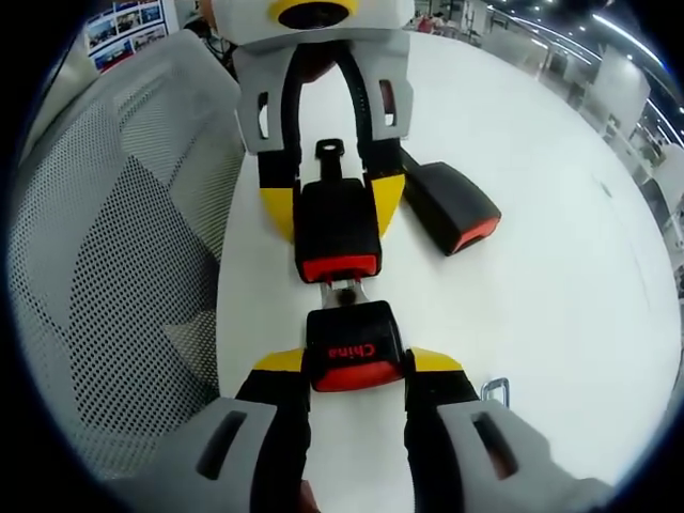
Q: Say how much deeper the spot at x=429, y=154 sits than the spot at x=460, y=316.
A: 0.072 metres
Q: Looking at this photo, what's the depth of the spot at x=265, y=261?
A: 0.162 metres
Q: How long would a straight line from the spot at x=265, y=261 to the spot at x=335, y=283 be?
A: 0.058 metres
